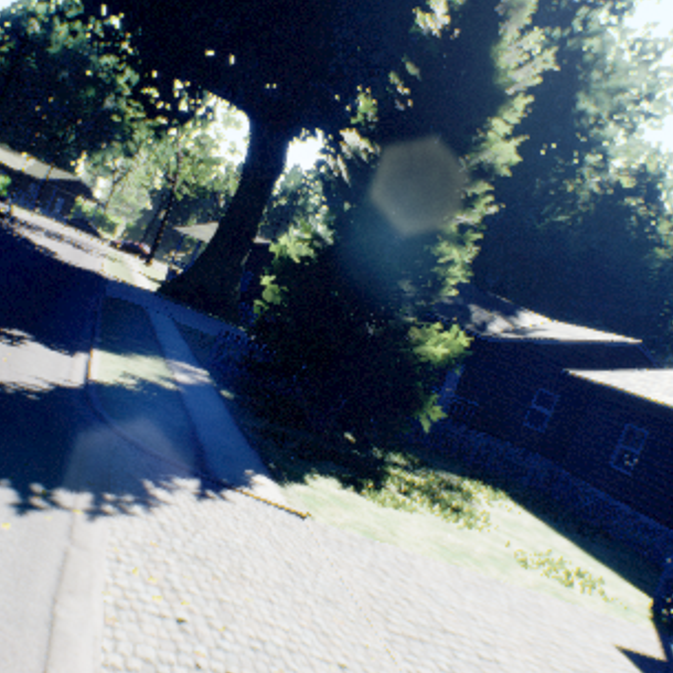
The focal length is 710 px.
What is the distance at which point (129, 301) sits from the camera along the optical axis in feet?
102

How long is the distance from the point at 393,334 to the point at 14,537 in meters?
14.3

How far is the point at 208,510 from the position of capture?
9.36 m

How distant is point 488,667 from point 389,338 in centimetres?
1038

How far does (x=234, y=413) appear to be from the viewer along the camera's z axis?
16.2m

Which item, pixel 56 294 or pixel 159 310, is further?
pixel 159 310

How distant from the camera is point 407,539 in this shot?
12533 mm

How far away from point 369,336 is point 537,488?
11094 millimetres

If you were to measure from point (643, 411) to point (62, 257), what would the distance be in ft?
103

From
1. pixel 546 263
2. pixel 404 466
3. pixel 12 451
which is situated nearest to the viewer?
pixel 12 451

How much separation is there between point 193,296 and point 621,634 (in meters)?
36.8

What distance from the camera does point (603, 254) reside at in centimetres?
4892

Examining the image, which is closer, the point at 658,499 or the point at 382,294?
the point at 382,294

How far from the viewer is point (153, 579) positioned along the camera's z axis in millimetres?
6855

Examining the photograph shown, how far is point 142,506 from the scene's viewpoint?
858 cm

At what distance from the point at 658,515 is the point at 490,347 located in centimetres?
849

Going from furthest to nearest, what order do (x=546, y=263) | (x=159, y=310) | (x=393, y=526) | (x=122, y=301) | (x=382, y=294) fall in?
(x=546, y=263)
(x=159, y=310)
(x=122, y=301)
(x=382, y=294)
(x=393, y=526)

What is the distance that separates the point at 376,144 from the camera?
18.9 metres

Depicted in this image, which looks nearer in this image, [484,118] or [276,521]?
[276,521]

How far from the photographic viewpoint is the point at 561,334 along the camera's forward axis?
2869cm

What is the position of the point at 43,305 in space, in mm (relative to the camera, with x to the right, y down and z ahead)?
(-8740, -934, 20404)

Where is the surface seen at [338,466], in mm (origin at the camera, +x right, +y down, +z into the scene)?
(4, 2905, 16024)

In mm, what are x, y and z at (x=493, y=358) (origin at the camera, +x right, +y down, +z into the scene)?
(5936, 805, 27616)
